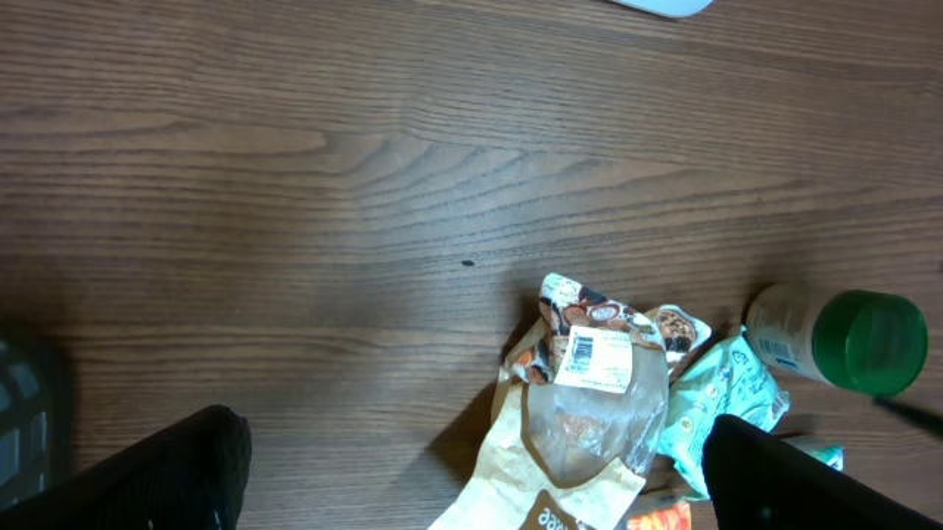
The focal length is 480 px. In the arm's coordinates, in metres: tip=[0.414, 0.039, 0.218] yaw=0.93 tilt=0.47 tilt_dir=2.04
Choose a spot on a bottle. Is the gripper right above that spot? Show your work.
Bottle: at (843, 337)
Going straight down, the gripper lands at: (395, 304)
Error right in the image: about 0.276 m
Error up in the image: about -0.017 m
Image right, in the arm's axes = (cos(yaw), sin(yaw)) = (cos(0.93), sin(0.93)) = (0.598, 0.802)
Image up, in the arm's axes = (-sin(yaw), cos(yaw)) = (-0.802, 0.598)
Move = error right * image right + error up * image up = 0.276 * (0.598, 0.802) + (-0.017) * (-0.802, 0.598) = (0.179, 0.211) m
New position = tip + move = (0.414, 0.039) + (0.179, 0.211) = (0.593, 0.250) m
Distance to move = sqrt(0.179^2 + 0.211^2) = 0.277 m
Lined up (within 0.02 m)? 0.277 >= 0.02, so no
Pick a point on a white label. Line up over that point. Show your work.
White label: at (597, 359)
Going straight down, the gripper lands at: (395, 304)
Error right in the image: about 0.119 m
Error up in the image: about -0.030 m
Image right, in the arm's axes = (cos(yaw), sin(yaw)) = (cos(0.93), sin(0.93)) = (0.598, 0.802)
Image up, in the arm's axes = (-sin(yaw), cos(yaw)) = (-0.802, 0.598)
Move = error right * image right + error up * image up = 0.119 * (0.598, 0.802) + (-0.030) * (-0.802, 0.598) = (0.095, 0.077) m
New position = tip + move = (0.414, 0.039) + (0.095, 0.077) = (0.509, 0.116) m
Distance to move = sqrt(0.095^2 + 0.077^2) = 0.122 m
Lined up to begin with (within 0.02 m)? 0.122 >= 0.02, so no
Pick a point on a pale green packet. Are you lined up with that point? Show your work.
Pale green packet: at (728, 384)
Going straight down, the gripper lands at: (395, 304)
Error right in the image: about 0.240 m
Error up in the image: about -0.061 m
Image right, in the arm's axes = (cos(yaw), sin(yaw)) = (cos(0.93), sin(0.93)) = (0.598, 0.802)
Image up, in the arm's axes = (-sin(yaw), cos(yaw)) = (-0.802, 0.598)
Move = error right * image right + error up * image up = 0.240 * (0.598, 0.802) + (-0.061) * (-0.802, 0.598) = (0.192, 0.156) m
New position = tip + move = (0.414, 0.039) + (0.192, 0.156) = (0.606, 0.195) m
Distance to move = sqrt(0.192^2 + 0.156^2) = 0.247 m
Lined up (within 0.02 m)? 0.247 >= 0.02, so no
